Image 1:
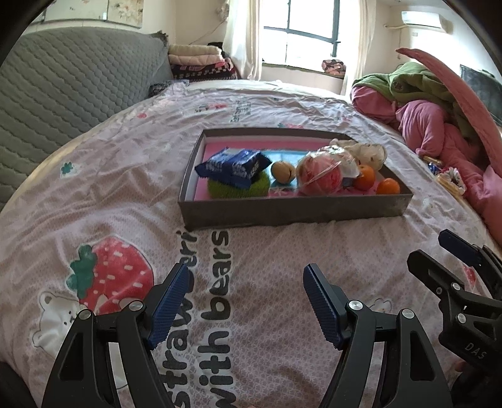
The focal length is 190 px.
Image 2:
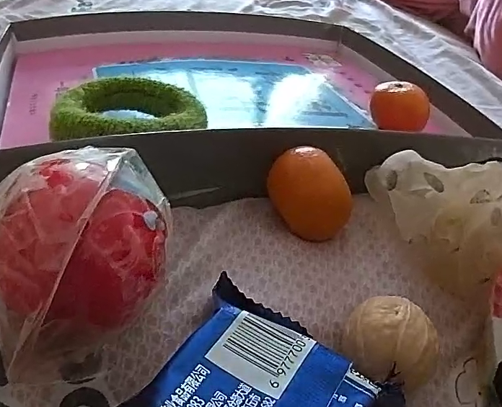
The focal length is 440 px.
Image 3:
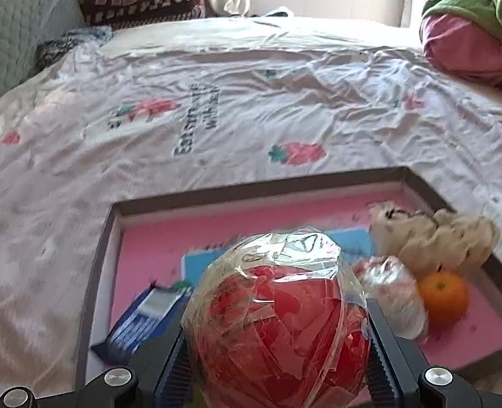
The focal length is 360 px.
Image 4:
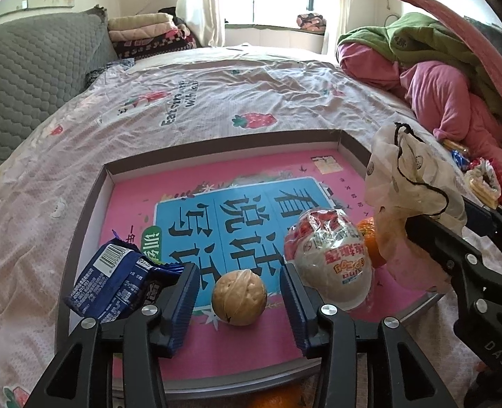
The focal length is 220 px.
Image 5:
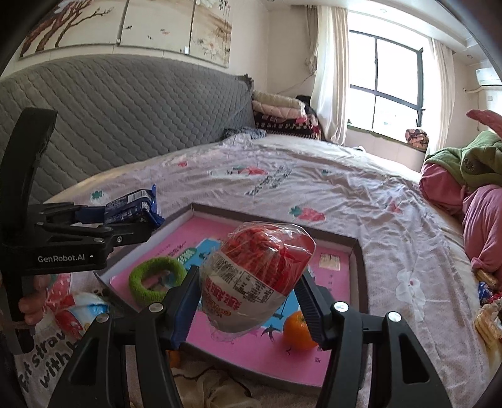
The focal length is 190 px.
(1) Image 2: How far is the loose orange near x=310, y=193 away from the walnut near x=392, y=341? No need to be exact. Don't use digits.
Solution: seven centimetres
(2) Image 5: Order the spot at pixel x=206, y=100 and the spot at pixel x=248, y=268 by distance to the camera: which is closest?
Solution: the spot at pixel x=248, y=268
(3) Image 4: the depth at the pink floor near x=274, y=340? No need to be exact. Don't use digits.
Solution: twelve centimetres
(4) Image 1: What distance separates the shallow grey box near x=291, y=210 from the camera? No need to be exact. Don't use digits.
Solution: nineteen centimetres
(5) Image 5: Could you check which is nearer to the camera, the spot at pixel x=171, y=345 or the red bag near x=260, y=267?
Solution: the spot at pixel x=171, y=345
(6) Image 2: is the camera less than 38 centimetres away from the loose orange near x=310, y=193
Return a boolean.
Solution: true
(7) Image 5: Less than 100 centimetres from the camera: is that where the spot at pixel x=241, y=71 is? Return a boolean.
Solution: false
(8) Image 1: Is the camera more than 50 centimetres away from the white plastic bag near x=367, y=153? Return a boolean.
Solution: false
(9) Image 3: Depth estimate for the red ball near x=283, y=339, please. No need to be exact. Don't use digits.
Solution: eight centimetres
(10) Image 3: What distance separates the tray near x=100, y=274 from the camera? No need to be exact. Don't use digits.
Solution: twenty-six centimetres
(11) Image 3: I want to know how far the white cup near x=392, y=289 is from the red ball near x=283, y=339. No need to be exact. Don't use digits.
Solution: fourteen centimetres
